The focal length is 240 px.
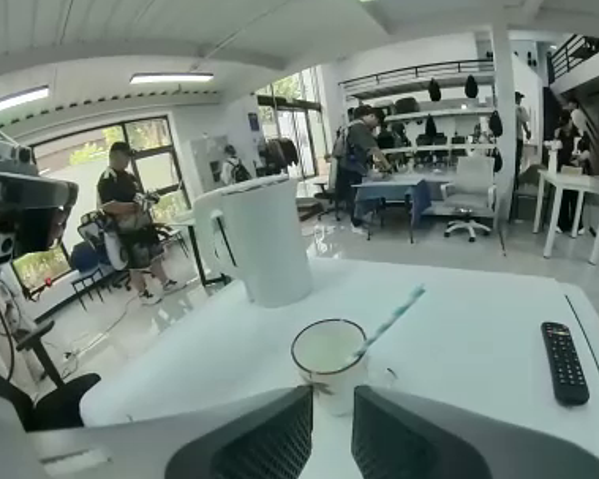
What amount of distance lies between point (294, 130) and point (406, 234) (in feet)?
14.195

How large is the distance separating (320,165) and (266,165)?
1.374m

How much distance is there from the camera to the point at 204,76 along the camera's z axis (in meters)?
3.152

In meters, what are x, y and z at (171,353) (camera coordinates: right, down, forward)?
(-0.249, 0.206, 0.405)

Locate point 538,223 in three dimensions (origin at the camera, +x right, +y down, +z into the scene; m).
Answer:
(2.735, -0.286, 1.990)

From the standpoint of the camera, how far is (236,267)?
19.33 inches

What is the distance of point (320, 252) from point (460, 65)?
8.184 metres

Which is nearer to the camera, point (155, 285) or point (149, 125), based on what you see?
point (155, 285)

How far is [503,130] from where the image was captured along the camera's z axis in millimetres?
2216

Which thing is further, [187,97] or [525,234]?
[187,97]

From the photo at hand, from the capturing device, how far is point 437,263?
76.82 inches

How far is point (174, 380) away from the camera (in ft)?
1.117

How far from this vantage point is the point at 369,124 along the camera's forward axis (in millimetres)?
2625

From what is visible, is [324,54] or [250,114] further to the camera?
[250,114]

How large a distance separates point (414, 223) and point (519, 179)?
171.2 centimetres

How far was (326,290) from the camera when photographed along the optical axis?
1.638 ft

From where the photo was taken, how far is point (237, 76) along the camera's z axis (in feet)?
14.096

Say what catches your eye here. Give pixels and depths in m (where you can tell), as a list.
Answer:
- cup (329, 350)
- black remote (563, 362)
- white kettle (266, 242): 0.432 m
